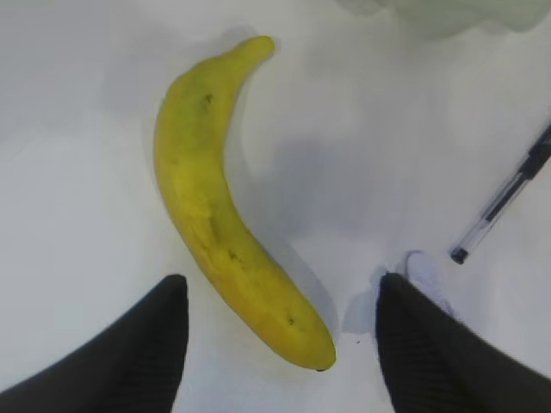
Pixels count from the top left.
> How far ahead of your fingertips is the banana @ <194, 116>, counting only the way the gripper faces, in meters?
I'd say 0.108 meters.
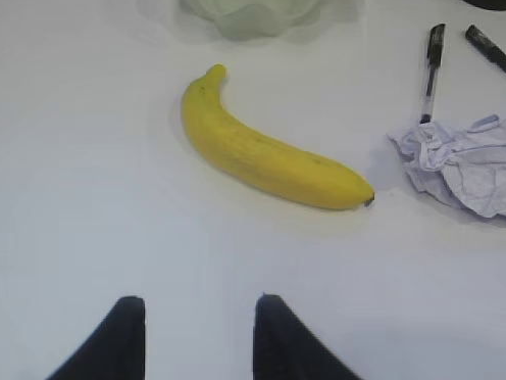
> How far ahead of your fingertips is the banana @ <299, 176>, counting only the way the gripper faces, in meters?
I'd say 0.265 meters.
